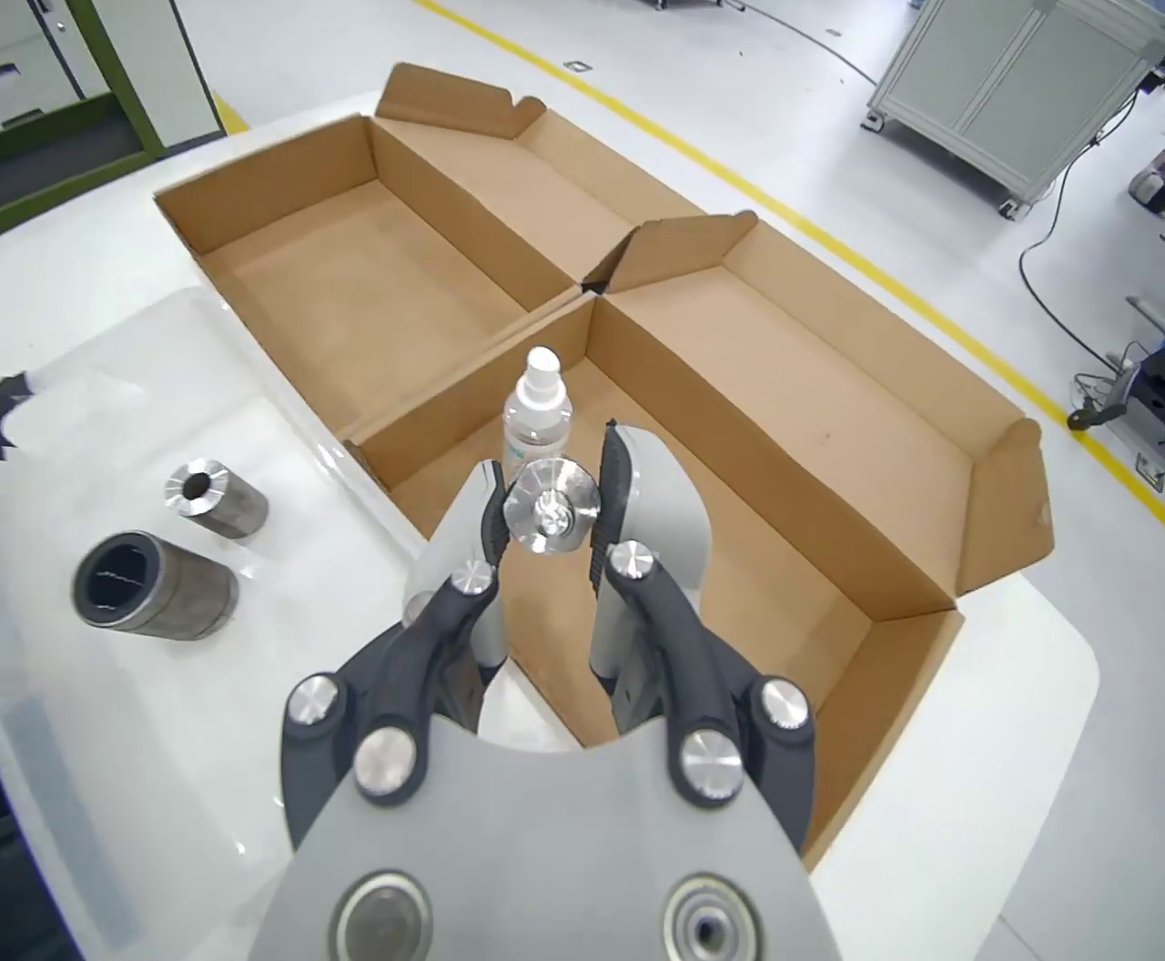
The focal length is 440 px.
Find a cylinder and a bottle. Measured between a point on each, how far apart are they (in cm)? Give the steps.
Cylinder: pixel (214, 497), depth ≈ 25.6 cm
Bottle: pixel (536, 410), depth ≈ 22.7 cm
Difference in the image plane ≈ 20.2 cm
Depth difference = 25.6 - 22.7 = 2.9 cm
Distance = √(difference in the image plane² + depth difference²) = √(20.2² + 2.9²) = 20.4 cm
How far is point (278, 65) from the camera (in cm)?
179.6
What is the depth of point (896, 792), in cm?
26.2
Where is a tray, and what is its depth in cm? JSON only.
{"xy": [136, 775], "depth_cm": 22.8}
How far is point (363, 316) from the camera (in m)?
0.39
